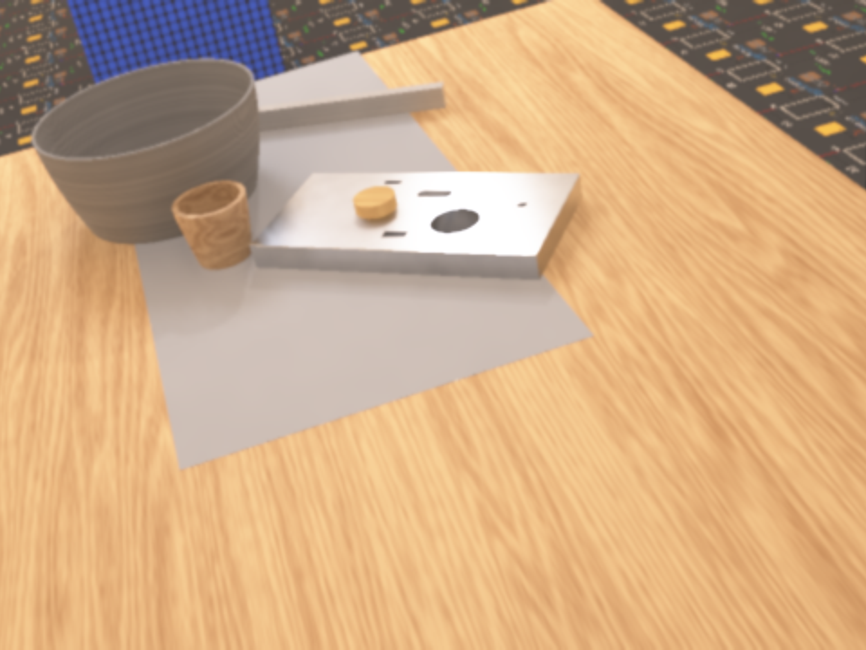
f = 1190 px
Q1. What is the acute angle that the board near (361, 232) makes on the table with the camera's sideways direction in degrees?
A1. 20°

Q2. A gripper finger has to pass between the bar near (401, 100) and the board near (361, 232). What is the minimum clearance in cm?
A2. 12 centimetres

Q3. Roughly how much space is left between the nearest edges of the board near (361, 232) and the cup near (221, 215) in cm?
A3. 1 centimetre

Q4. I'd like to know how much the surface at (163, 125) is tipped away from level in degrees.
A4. 75°

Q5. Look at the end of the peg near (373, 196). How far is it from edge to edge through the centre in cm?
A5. 3 centimetres

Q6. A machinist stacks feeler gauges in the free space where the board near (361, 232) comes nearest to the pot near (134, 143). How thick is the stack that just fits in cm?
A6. 4 centimetres

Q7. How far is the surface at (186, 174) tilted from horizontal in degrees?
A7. 79°

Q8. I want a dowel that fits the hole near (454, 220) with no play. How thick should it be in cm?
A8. 3 centimetres

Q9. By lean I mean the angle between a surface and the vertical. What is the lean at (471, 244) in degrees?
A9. 88°

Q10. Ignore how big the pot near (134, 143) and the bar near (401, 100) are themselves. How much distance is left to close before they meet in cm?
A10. 3 centimetres

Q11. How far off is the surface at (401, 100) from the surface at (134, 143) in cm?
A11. 20 centimetres

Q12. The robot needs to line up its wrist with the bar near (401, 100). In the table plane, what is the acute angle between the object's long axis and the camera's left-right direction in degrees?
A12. 7°

